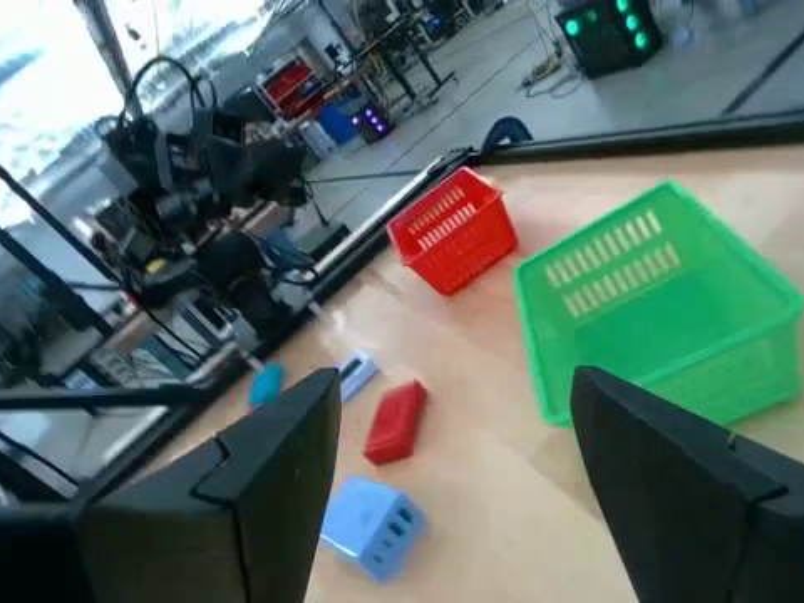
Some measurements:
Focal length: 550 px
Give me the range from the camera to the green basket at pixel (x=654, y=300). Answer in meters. About 0.342 m
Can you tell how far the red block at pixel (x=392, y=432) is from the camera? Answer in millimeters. About 384 mm
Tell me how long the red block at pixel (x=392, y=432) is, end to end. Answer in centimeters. About 6.4 cm
